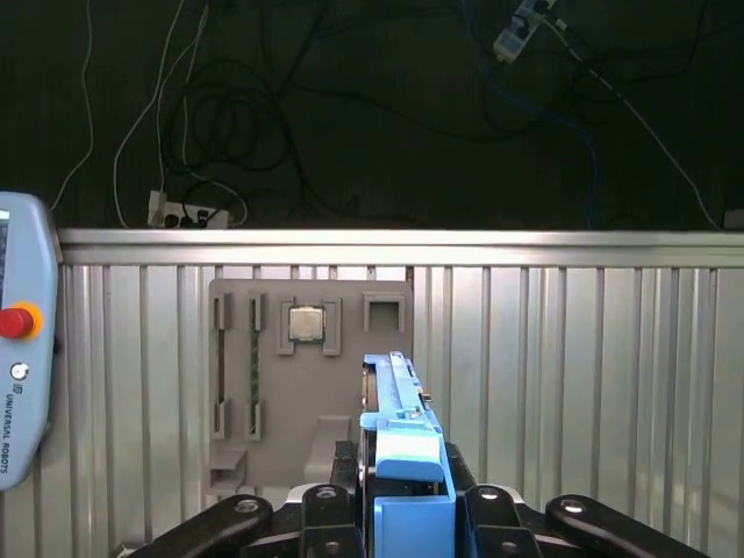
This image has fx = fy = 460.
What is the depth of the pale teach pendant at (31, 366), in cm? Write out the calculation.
Actual size ~ 27.0 cm
Edges: (31, 195), (31, 465)
Apparent size = 465 - 195 = 270 px
Distance = focal length * actual size / apparent size = 460 * 27.0 / 270 = 46.0 cm
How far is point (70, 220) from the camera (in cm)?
132.1
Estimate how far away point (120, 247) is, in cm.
47.8
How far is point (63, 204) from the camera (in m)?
1.320
